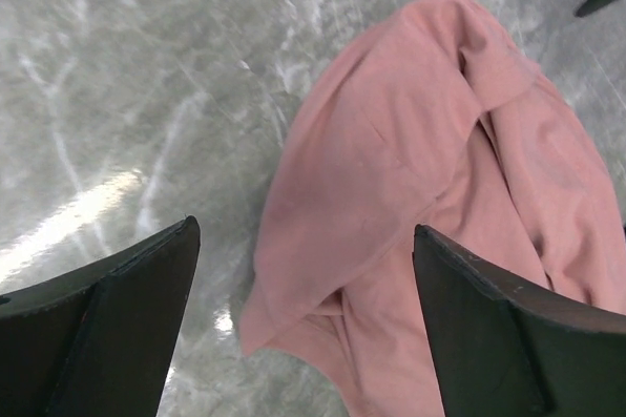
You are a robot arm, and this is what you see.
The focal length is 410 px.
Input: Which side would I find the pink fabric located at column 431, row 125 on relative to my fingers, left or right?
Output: right
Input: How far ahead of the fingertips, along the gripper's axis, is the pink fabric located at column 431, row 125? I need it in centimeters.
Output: 10.4
